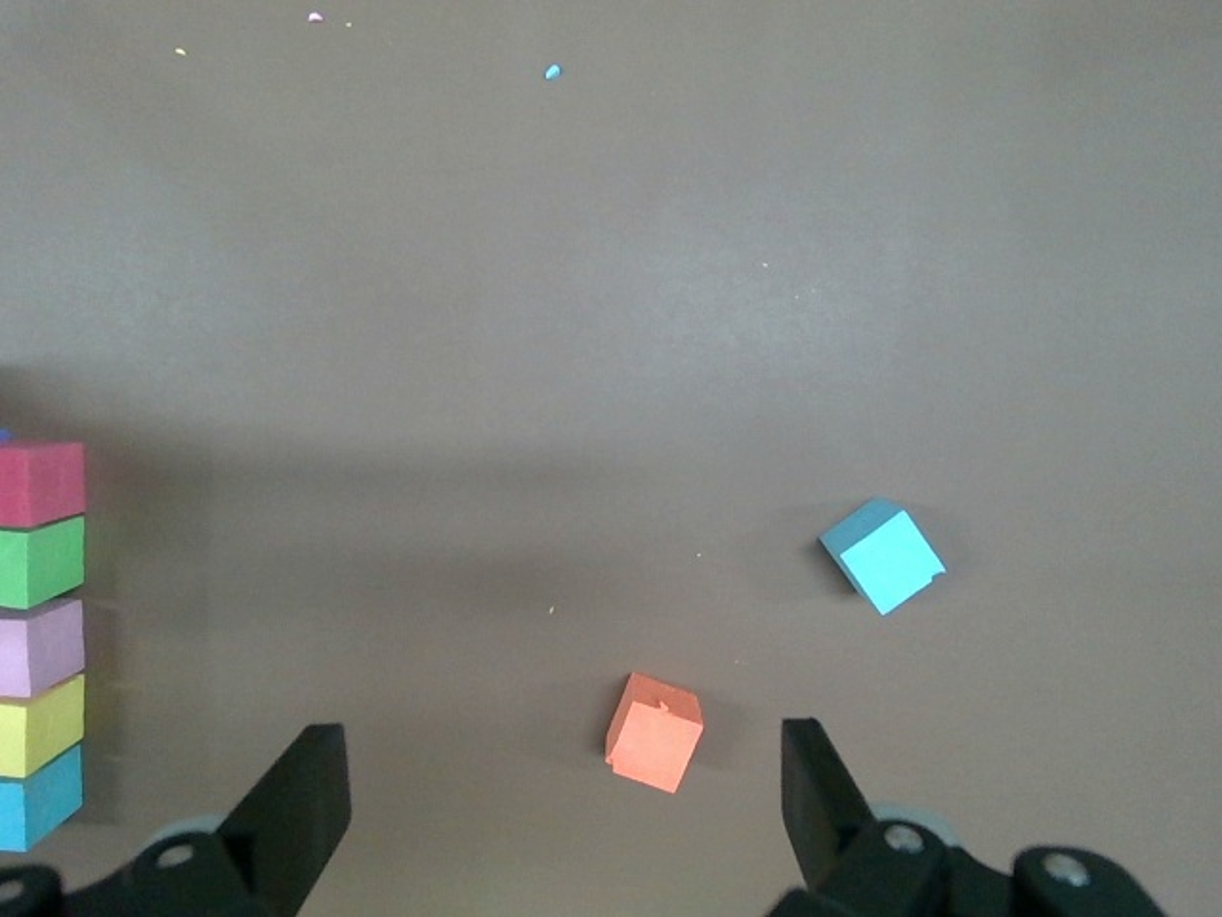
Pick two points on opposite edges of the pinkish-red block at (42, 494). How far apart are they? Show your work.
Actual size ≈ 6.2 cm
Endpoints: (42, 444), (42, 524)
Size in pixels = 524 - 444 = 80 px
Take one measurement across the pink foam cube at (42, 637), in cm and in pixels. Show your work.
Actual size ≈ 7.0 cm
Endpoints: (42, 604), (42, 690)
Size in pixels = 690 - 604 = 86 px
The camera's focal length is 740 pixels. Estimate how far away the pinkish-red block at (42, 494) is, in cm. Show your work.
Depth = focal length * actual size / size in pixels = 740 * 6.2 / 80 = 57.4 cm
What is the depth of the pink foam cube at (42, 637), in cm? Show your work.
Depth = focal length * actual size / size in pixels = 740 * 7.0 / 86 = 60.2 cm
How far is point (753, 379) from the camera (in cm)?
59.3
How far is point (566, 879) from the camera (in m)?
0.65
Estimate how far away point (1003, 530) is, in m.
0.61
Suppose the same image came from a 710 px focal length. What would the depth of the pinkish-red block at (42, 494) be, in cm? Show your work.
Depth = focal length * actual size / size in pixels = 710 * 6.2 / 80 = 55.0 cm
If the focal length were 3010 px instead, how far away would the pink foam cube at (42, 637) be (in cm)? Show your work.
Depth = focal length * actual size / size in pixels = 3010 * 7.0 / 86 = 245.0 cm
